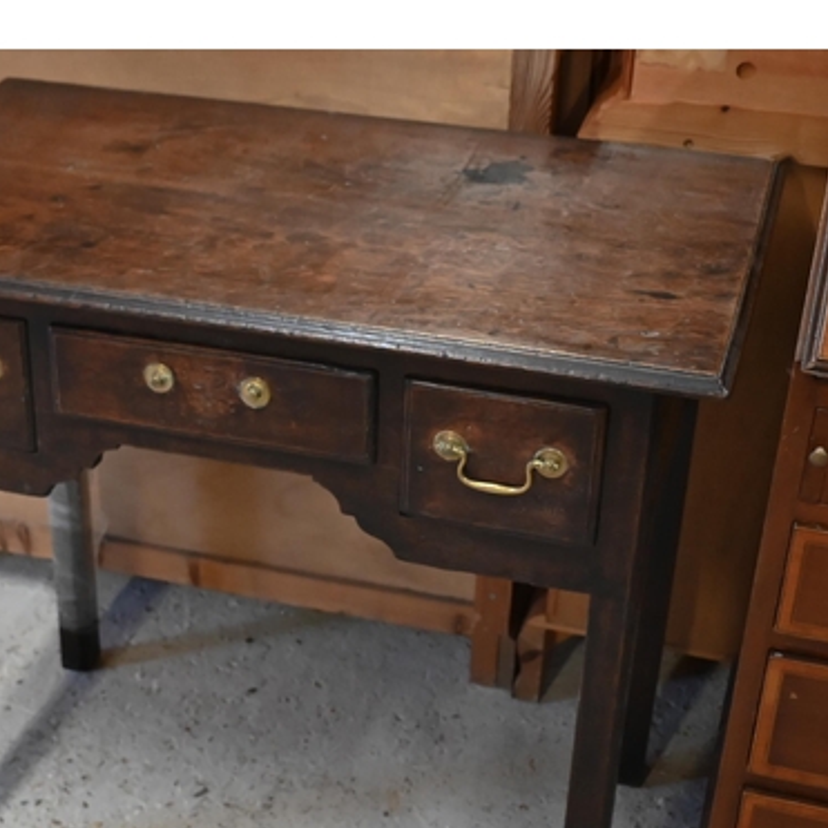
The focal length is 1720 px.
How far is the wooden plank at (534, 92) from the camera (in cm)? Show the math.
Edge pixels: (536, 49), (530, 134)
Physical size: about 9.8 cm
Size in the image = sqrt((536 - 530)^2 + (134 - 49)^2) = 85 px
Depth = focal length * physical size / size in the image = 1720 * 9.8 / 85 = 198.3 cm
